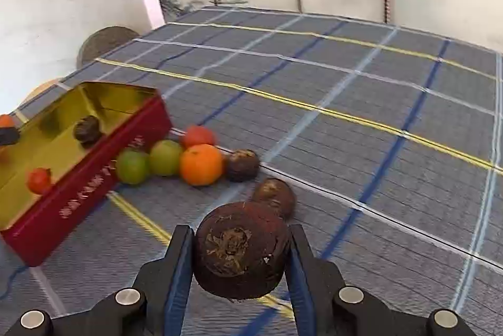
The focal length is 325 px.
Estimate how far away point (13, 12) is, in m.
1.289
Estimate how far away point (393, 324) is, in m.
0.061
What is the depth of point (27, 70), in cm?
147.3
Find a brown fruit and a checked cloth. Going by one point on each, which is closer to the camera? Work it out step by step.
Brown fruit: at (241, 251), depth ≈ 10.2 cm
Checked cloth: at (452, 194), depth ≈ 23.7 cm
Depths: 10.2 < 23.7
Answer: brown fruit
